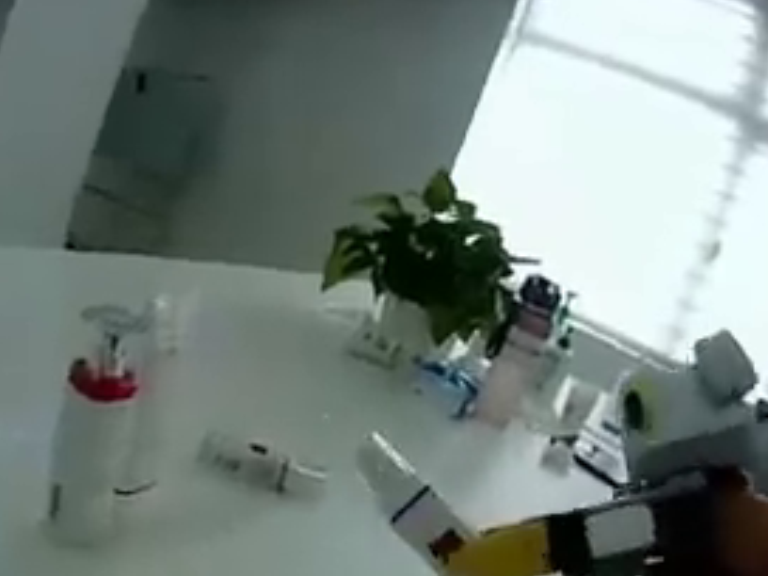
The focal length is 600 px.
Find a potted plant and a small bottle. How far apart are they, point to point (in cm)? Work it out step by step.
Potted plant: at (436, 264), depth ~ 105.1 cm
Small bottle: at (235, 456), depth ~ 55.1 cm
Offset across the image ~ 38.6 cm
Depth offset = 105.1 - 55.1 = 50.0 cm
Total distance = sqrt(offset across the image**2 + depth offset**2) = sqrt(38.6**2 + 50.0**2) = 63.2 cm
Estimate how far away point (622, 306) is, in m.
2.228
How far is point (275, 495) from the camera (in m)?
0.549
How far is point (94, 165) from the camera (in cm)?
345.1
